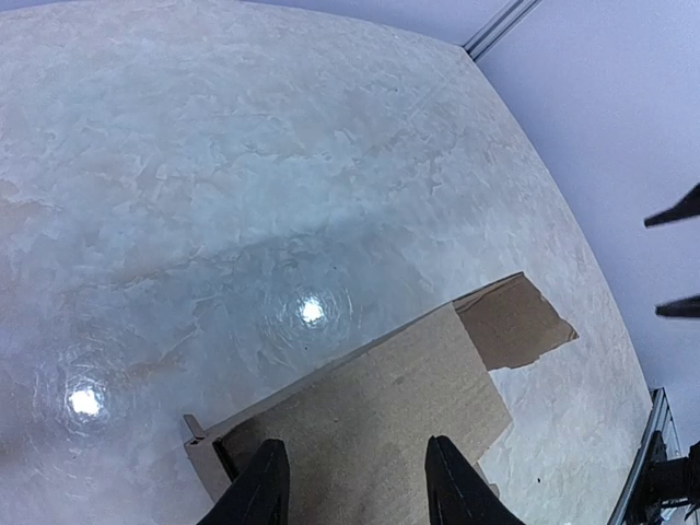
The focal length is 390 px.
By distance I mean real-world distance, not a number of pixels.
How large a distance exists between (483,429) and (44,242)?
0.23 metres

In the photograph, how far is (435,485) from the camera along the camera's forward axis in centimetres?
8.1

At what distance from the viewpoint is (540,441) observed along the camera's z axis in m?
0.30

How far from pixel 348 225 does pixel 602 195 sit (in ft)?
1.70

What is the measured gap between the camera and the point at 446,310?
0.497 ft

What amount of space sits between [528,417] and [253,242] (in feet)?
0.91

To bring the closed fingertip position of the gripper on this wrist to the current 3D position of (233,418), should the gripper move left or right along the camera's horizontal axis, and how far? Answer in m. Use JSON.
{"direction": "left", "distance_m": 0.063}

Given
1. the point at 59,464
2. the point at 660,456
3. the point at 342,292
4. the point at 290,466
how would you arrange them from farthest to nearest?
1. the point at 660,456
2. the point at 342,292
3. the point at 59,464
4. the point at 290,466

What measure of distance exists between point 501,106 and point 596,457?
0.53 metres

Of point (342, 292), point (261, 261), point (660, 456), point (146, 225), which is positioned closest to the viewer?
point (146, 225)

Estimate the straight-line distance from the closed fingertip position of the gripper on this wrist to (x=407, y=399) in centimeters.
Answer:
3.8

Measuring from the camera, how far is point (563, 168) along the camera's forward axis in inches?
23.60

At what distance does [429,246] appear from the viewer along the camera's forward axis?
31.9cm

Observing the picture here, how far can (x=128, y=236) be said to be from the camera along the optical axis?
0.19 meters

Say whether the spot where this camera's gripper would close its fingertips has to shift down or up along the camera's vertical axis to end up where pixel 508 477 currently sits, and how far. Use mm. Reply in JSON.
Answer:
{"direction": "down", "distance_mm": 123}

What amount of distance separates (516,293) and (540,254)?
0.28 meters

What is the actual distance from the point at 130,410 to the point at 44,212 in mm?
120

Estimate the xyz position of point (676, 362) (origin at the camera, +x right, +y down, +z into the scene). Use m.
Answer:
(0.582, 0.178, 0.503)

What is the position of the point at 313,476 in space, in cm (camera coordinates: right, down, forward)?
(-1.1, 6.4, 10.3)

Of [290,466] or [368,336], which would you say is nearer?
[290,466]

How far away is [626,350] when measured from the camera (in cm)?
47.8

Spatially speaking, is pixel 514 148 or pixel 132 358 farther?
pixel 514 148

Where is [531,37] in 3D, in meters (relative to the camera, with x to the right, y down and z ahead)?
(0.329, -0.412, 0.571)

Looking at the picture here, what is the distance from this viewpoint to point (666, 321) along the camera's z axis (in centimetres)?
50.9

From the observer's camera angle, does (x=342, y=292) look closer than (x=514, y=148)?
Yes

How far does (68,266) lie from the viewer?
6.60 inches

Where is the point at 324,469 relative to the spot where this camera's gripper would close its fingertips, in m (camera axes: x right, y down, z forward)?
(-0.009, 0.012, 0.011)
